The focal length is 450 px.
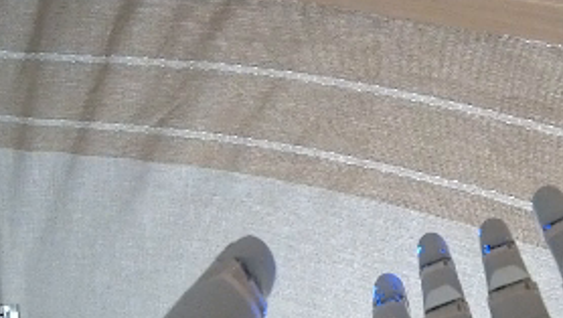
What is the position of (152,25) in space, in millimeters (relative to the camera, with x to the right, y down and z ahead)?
(-200, -198, 905)

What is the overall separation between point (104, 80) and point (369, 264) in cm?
57.1

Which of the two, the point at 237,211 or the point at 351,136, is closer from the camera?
the point at 351,136

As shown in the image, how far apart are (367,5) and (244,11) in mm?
229

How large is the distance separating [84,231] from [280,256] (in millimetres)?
424

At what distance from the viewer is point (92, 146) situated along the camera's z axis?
991mm

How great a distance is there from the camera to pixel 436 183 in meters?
0.685

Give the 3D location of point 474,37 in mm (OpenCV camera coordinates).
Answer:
(284, -166, 651)

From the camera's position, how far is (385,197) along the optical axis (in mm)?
726

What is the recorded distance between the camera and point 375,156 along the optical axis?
731mm

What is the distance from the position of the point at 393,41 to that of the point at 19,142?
0.768 metres

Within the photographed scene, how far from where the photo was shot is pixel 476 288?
0.660 meters

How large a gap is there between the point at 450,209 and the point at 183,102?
498 mm

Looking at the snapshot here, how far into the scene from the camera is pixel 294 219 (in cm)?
80.6

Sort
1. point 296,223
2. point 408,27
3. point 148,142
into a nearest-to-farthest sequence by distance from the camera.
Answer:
point 408,27
point 296,223
point 148,142

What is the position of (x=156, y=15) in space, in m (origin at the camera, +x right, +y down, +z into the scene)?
(-0.192, -0.212, 0.899)

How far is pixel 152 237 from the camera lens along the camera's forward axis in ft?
3.108

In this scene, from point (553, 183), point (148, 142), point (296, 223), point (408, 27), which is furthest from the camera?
point (148, 142)

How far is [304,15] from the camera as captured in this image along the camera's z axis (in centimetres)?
77.5

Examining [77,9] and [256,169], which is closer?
[256,169]

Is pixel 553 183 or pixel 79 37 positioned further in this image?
pixel 79 37

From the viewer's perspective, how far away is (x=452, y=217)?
26.58 inches

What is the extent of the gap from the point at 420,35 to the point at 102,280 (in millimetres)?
763
